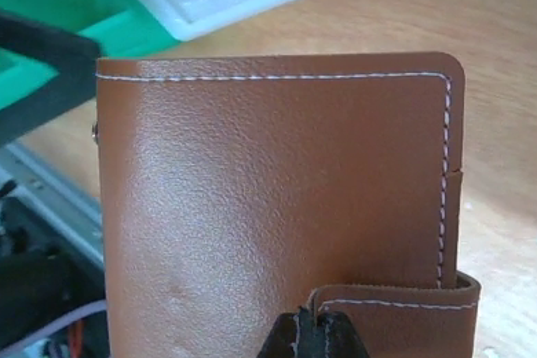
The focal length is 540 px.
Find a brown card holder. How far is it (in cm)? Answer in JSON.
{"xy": [271, 186], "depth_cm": 9.7}
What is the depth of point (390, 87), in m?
0.092
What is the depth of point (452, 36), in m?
0.230
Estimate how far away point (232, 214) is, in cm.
10.0
